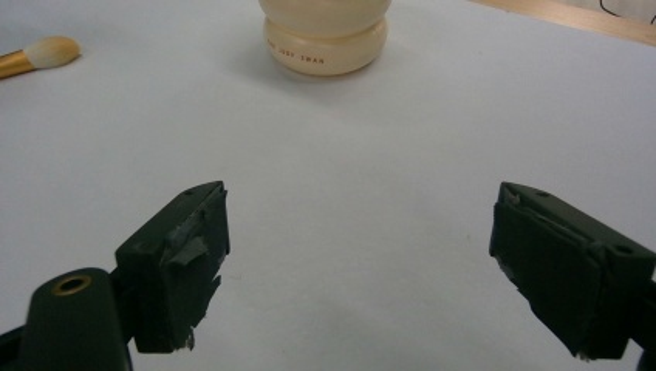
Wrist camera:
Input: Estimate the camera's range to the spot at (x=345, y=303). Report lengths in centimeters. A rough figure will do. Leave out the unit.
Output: 16
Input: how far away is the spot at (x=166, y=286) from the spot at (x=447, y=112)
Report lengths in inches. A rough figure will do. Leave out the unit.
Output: 9
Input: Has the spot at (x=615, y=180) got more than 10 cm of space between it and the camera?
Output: Yes.
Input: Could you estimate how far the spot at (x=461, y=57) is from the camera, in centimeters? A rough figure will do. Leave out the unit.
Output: 28
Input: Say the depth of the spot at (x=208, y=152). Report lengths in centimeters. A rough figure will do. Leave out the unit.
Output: 22
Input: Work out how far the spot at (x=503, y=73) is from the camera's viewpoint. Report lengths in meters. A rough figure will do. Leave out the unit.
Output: 0.27
